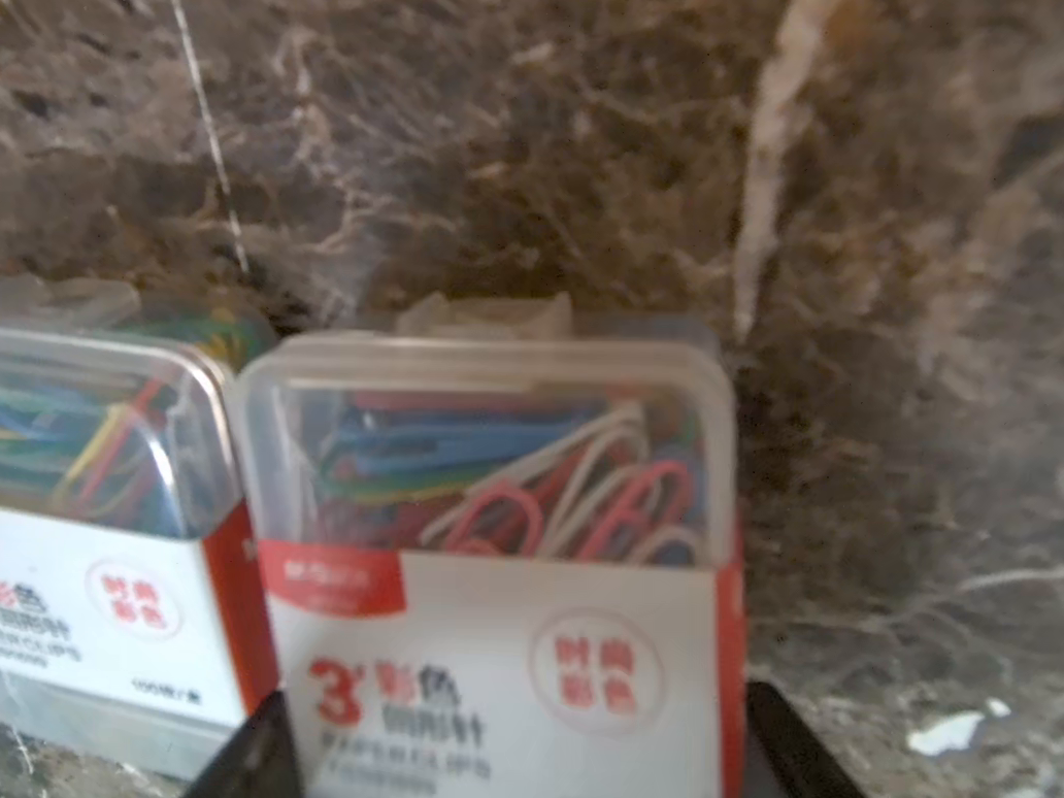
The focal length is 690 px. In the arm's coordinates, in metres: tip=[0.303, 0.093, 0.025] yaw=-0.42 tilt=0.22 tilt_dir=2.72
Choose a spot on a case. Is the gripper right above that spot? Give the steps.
Case: at (36, 398)
Spot straight below the gripper: (523, 722)
Gap right in the picture ≈ -0.059 m
Gap up in the picture ≈ 0.044 m
Picture right, in the arm's axes = (cos(yaw), sin(yaw)) = (cos(-0.42), sin(-0.42)) = (0.913, -0.408)
Picture up, in the arm's axes = (-sin(yaw), cos(yaw)) = (0.408, 0.913)
Move = gap right × picture right + gap up × picture up = -0.059 × (0.913, -0.408) + 0.044 × (0.408, 0.913) = (-0.036, 0.064) m
Goal = tip + move = (0.303, 0.093) + (-0.036, 0.064) = (0.267, 0.157) m
Distance to move = √((-0.036)² + 0.064²) = 0.073 m
Lined up (within 0.02 m)? 0.073 ≥ 0.02, so no
